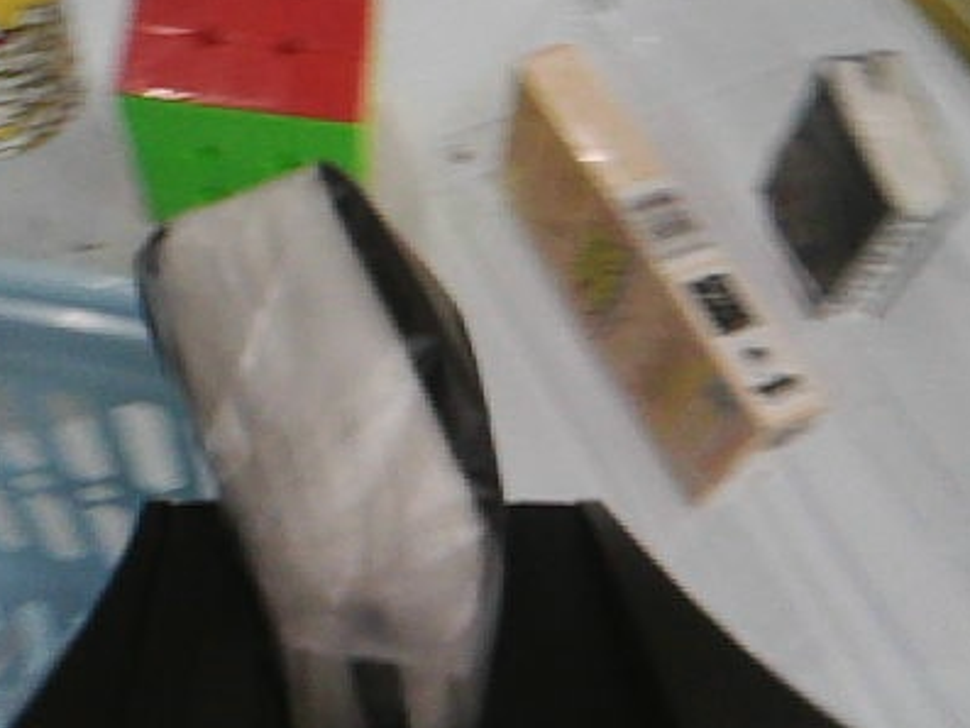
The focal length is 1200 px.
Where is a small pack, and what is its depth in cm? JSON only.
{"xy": [861, 177], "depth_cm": 35.5}
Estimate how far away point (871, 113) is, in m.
0.353
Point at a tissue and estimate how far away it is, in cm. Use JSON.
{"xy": [311, 418], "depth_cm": 9.4}
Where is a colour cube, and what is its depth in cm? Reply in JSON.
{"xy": [250, 57], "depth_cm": 30.4}
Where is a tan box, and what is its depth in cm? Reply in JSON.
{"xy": [665, 301], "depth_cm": 39.7}
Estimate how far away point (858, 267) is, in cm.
37.1
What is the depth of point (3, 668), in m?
0.403
